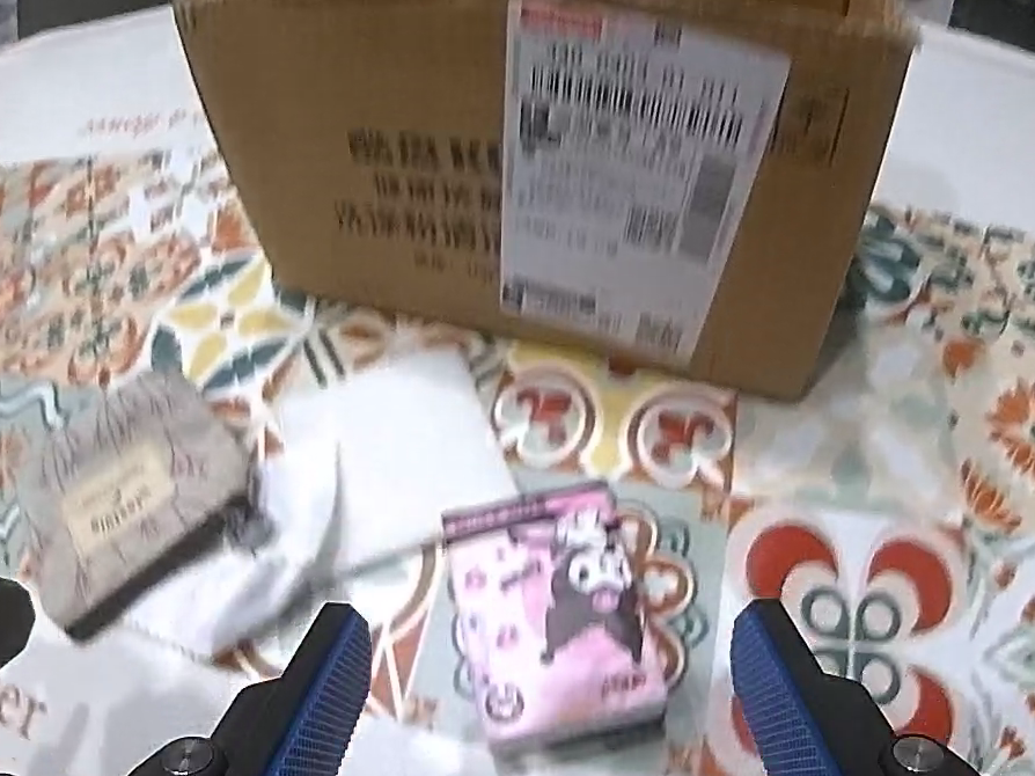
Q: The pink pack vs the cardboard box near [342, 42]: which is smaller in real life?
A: The pink pack.
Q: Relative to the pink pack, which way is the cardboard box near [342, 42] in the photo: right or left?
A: Left.
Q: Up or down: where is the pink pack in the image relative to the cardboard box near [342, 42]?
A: Down.
